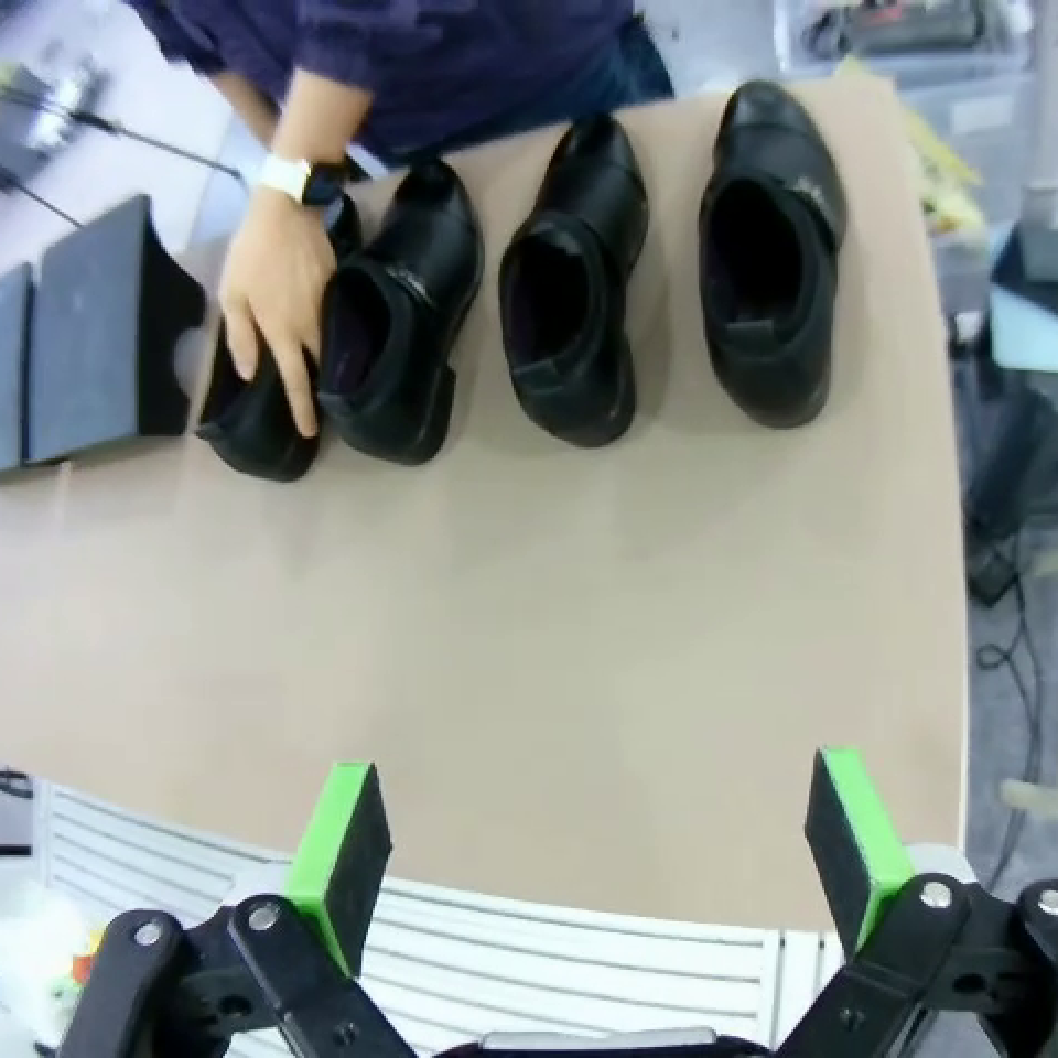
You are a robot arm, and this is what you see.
| estimated width of the shoes | 0.08 m |
| depth reading for the shoes | 0.50 m |
